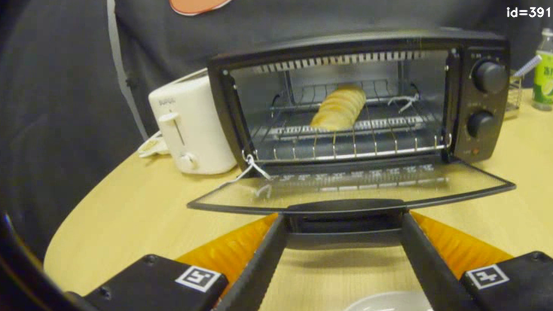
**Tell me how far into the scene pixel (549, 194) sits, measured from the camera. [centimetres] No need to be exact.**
15

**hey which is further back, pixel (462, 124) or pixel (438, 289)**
pixel (462, 124)

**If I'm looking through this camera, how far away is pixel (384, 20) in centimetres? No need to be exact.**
50

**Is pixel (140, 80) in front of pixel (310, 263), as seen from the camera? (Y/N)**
N

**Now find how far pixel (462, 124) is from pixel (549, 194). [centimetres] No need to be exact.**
16

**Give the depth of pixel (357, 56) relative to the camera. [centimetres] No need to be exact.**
20

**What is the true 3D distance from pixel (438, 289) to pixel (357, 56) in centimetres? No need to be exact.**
21

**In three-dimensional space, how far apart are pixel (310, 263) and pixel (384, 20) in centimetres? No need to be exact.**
63

